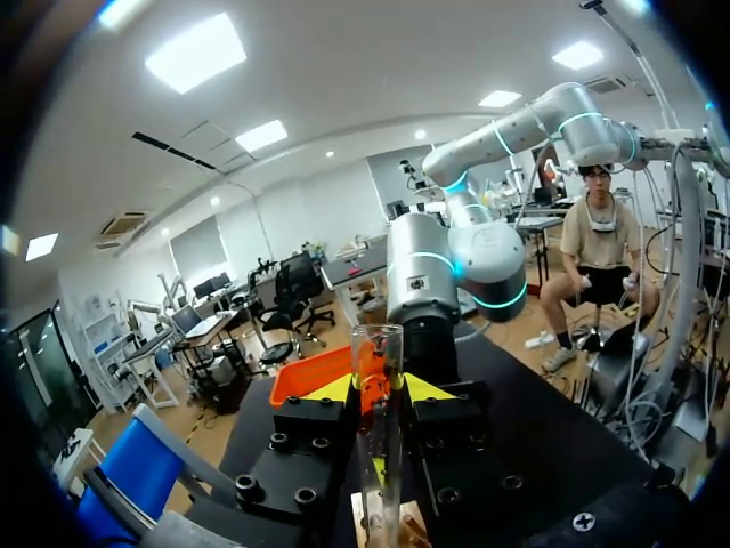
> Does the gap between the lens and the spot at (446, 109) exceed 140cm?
yes
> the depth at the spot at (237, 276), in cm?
approximately 479.3cm
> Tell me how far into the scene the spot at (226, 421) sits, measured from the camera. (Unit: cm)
approximately 155.2cm
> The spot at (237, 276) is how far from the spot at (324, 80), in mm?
approximately 4437mm
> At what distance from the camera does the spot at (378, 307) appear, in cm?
approximately 231.4cm
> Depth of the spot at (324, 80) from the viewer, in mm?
approximately 1687mm
